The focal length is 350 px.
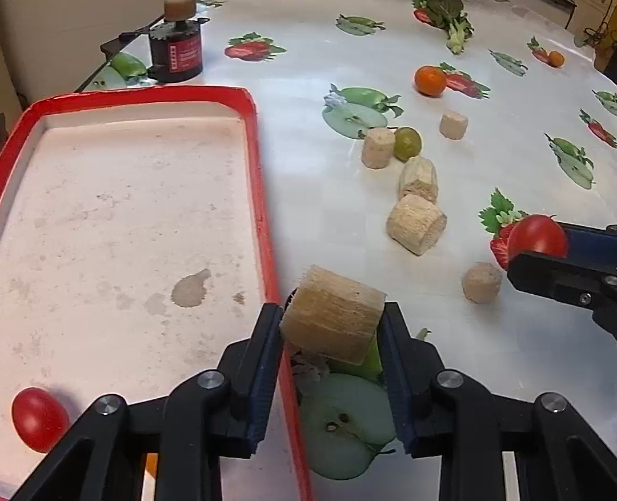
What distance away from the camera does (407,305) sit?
207 mm

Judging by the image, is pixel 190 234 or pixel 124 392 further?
pixel 190 234

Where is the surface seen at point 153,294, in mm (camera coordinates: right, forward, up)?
(-89, 189, -26)

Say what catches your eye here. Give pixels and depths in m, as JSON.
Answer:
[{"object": "beige cylindrical chunk", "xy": [336, 323], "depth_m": 0.112}, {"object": "leafy vegetable", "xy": [447, 14], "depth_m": 0.486}, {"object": "red tray", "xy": [256, 168], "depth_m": 0.222}, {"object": "red jar", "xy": [177, 51], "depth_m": 0.298}]

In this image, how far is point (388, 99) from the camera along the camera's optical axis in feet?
1.099

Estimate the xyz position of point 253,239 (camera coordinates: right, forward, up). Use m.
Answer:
(-0.034, 0.221, 0.007)

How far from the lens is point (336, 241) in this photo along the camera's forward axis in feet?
0.754

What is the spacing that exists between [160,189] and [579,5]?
170.2cm

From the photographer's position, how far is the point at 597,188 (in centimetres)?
30.0

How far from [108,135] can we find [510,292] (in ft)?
1.106

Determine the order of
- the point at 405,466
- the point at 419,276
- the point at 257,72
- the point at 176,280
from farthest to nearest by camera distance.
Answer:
1. the point at 257,72
2. the point at 419,276
3. the point at 176,280
4. the point at 405,466

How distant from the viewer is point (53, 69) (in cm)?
133.8

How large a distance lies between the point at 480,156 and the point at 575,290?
0.732 feet

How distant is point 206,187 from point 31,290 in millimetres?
143

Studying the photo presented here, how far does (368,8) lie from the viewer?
0.507 m

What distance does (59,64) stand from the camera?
131.6cm

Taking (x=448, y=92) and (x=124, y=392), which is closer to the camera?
(x=124, y=392)

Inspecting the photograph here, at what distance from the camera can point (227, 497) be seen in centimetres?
13.6
